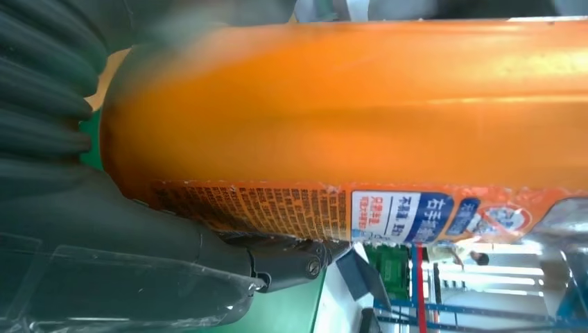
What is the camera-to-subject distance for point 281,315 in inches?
23.06
